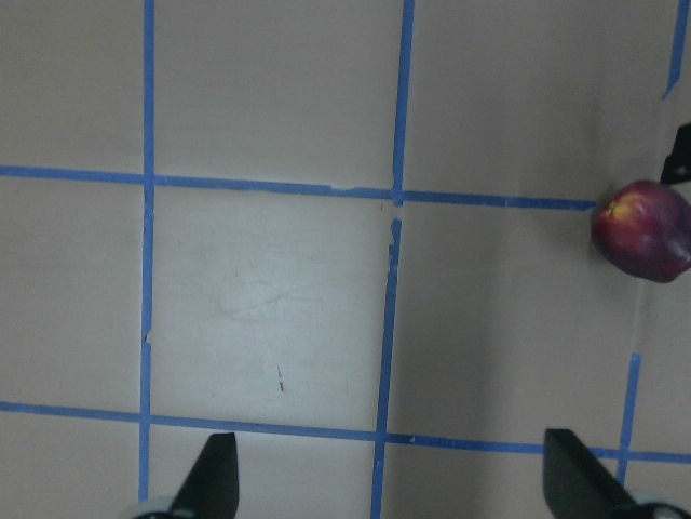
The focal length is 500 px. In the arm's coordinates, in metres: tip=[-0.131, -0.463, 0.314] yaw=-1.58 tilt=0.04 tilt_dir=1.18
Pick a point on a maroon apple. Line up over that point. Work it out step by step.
Maroon apple: pixel (641, 229)
Going straight down, the gripper lands at: (376, 287)
Error right in the image ≈ 0.223 m
Error up in the image ≈ 0.052 m
Image right, in the arm's axes = (cos(yaw), sin(yaw)) = (cos(-1.58), sin(-1.58)) = (-0.009, -1.000)
Image up, in the arm's axes = (-sin(yaw), cos(yaw)) = (1.000, -0.009)
Move = error right · image right + error up · image up = 0.223 · (-0.009, -1.000) + 0.052 · (1.000, -0.009) = (0.050, -0.223) m
Target = tip + move = (-0.131, -0.463) + (0.050, -0.223) = (-0.081, -0.686) m
Length of the move = √(0.050² + (-0.223)²) = 0.229 m
Lined up before the move (within 0.02 m)? 0.229 ≥ 0.02, so no
